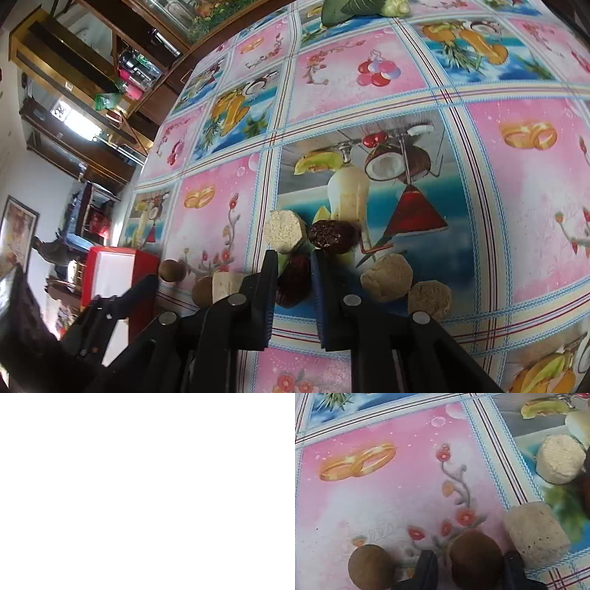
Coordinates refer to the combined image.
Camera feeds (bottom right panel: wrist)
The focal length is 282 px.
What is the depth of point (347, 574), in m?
0.128
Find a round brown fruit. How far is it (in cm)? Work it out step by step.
Pixel: (476, 562)
Opposite edges: (451, 565), (503, 557)
Apparent span = √((503 − 451)² + (565 − 557)²) = 53 px
Real span ≈ 2.2 cm
Depth = focal length × real span ÷ apparent span = 282 × 2.2 ÷ 53 = 11.7 cm
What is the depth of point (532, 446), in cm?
17.0
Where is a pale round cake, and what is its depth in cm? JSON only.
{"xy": [562, 459], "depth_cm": 14.7}
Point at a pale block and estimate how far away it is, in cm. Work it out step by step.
Pixel: (537, 535)
Opposite edges: (520, 505), (553, 563)
Apparent span = √((553 − 520)² + (563 − 505)²) = 67 px
Real span ≈ 2.9 cm
Depth = focal length × real span ÷ apparent span = 282 × 2.9 ÷ 67 = 12.2 cm
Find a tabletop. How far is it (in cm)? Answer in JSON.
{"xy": [382, 496], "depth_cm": 15.5}
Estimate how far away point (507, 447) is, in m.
0.171
